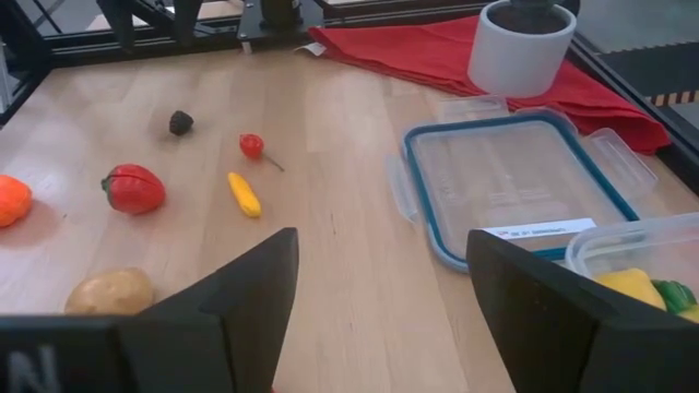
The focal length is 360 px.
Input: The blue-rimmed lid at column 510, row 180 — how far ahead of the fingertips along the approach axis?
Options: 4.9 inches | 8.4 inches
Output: 8.4 inches
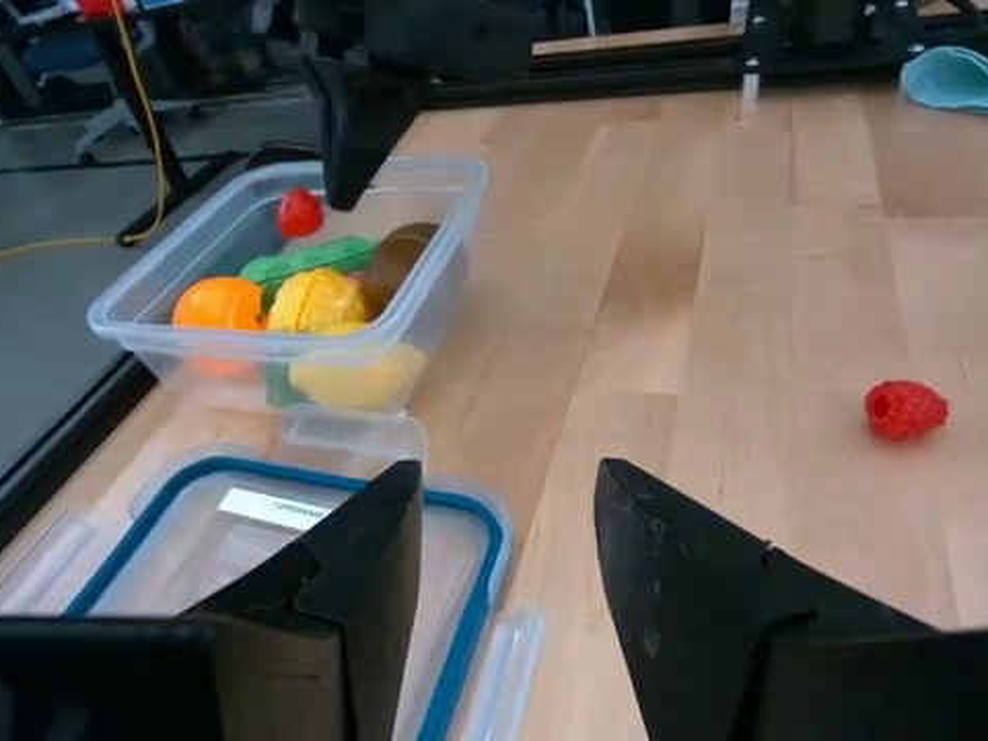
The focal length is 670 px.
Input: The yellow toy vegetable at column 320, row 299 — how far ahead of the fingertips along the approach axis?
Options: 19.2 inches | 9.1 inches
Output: 9.1 inches
